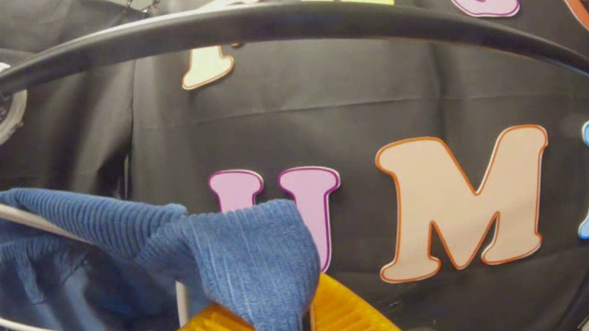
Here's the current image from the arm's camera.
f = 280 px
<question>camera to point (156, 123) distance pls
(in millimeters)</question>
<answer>681 millimeters.</answer>
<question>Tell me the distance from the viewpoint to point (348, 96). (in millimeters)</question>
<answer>504 millimeters.</answer>
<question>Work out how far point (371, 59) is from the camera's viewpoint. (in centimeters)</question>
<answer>49.2 centimeters.</answer>
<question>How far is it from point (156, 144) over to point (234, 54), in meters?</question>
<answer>0.351 meters.</answer>
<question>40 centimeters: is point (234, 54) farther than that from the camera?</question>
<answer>Yes.</answer>
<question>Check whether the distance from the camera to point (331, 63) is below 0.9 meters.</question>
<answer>Yes.</answer>
